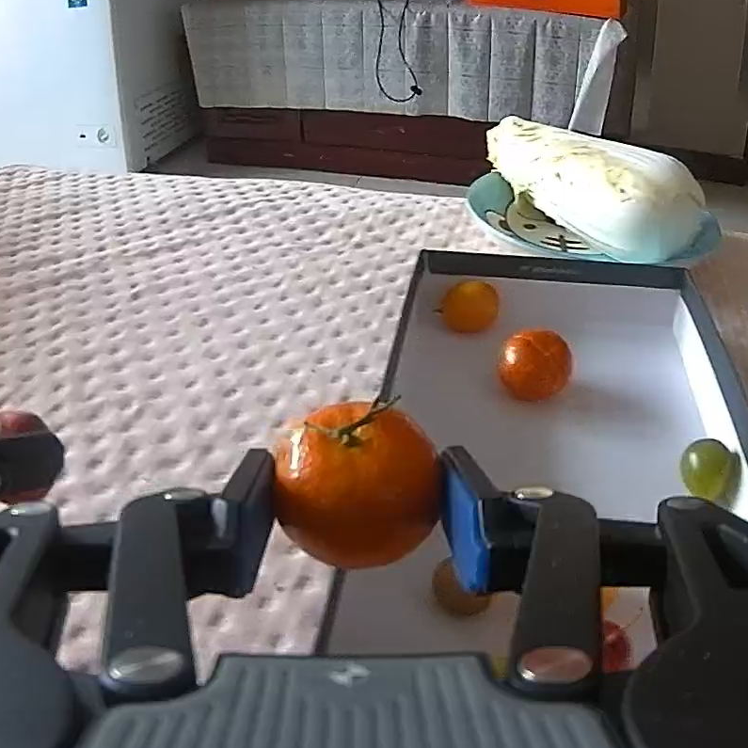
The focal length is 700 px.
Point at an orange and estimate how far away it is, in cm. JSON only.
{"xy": [354, 472], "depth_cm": 12.6}
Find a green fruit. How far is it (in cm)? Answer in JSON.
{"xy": [709, 469], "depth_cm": 28.3}
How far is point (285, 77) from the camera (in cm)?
192.7
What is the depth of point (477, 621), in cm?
24.4
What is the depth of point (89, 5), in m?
1.720
